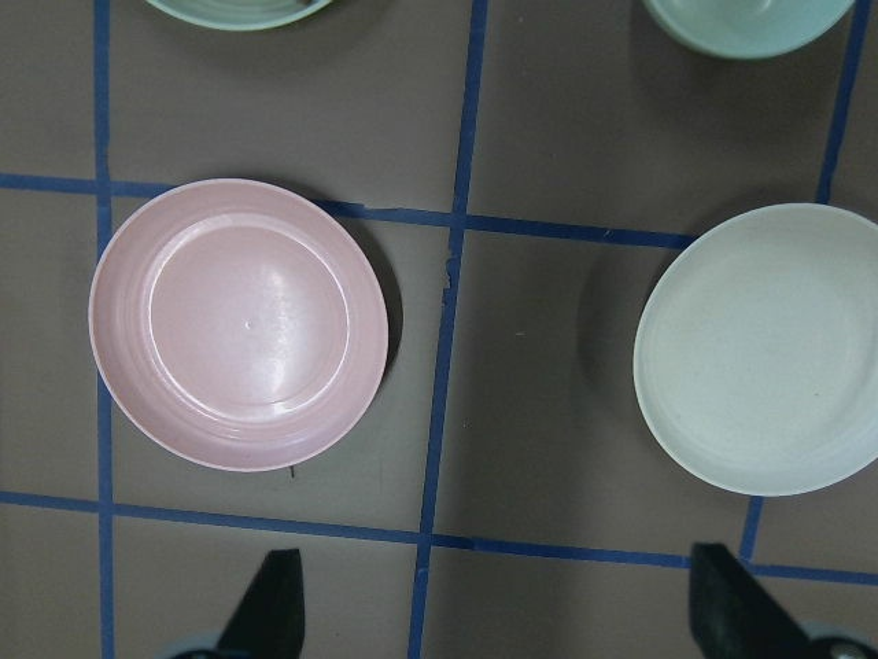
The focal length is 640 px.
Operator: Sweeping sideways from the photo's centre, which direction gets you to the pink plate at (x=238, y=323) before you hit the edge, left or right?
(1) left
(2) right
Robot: 1
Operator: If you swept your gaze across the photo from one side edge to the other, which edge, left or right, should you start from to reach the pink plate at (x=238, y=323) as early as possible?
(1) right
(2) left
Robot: 2
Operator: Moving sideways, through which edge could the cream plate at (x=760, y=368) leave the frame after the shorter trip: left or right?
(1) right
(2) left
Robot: 1
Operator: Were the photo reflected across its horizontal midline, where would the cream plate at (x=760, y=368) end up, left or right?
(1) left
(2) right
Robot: 2
